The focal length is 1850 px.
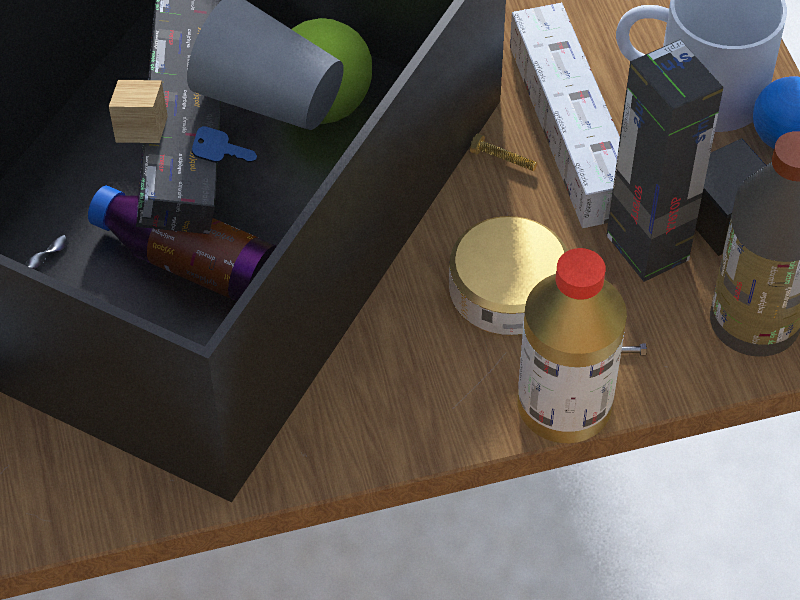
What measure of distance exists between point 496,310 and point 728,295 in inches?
6.21

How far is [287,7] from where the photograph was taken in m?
1.46

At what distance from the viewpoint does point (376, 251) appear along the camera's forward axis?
4.242 ft

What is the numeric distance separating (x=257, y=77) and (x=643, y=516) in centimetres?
108.9

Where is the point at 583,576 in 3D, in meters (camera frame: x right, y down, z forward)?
(0.212, 0.319, 2.136)

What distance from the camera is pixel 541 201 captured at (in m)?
1.37

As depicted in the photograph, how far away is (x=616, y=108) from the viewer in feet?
4.67

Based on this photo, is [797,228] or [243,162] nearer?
[797,228]

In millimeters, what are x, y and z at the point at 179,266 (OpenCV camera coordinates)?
(-155, -23, 1297)

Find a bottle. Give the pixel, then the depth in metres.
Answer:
(571, 350), 1.159 metres

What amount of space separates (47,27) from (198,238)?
0.680 ft

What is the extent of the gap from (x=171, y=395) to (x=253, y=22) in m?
0.27

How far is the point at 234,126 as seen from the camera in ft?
4.62

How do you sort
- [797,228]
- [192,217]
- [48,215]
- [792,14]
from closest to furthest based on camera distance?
[797,228], [192,217], [48,215], [792,14]

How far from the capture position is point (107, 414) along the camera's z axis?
1.21m

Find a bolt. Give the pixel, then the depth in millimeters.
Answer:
(500, 152), 1383 millimeters

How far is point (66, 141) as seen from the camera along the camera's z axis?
1.40 metres

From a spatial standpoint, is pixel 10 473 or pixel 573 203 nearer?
pixel 10 473

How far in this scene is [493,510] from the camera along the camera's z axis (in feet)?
7.18
